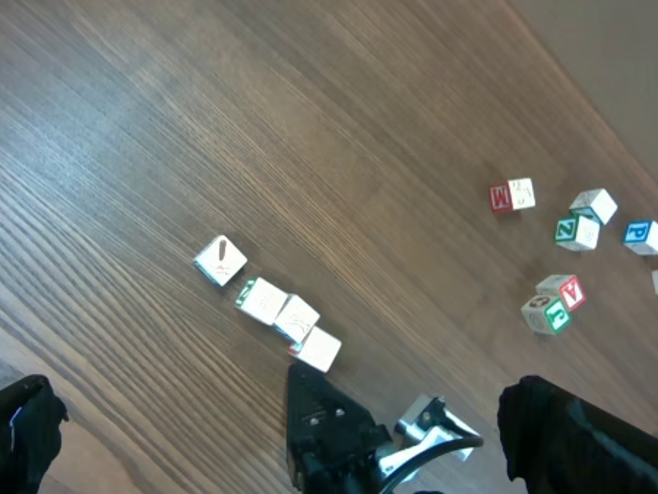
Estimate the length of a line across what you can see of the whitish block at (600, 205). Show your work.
True span ≈ 4.1 cm
Endpoints: (578, 196), (614, 211)
Apparent span = √((614 - 578)² + (211 - 196)²) = 39 px
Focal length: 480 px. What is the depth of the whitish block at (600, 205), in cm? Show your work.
Distance from the camera = focal length · true span / apparent span = 480 · 4.1 / 39 = 50.5 cm
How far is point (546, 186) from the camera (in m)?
0.535
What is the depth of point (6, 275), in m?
0.360
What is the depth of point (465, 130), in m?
0.506
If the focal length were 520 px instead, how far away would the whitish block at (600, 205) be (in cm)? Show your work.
Distance from the camera = focal length · true span / apparent span = 520 · 4.1 / 39 = 54.7 cm
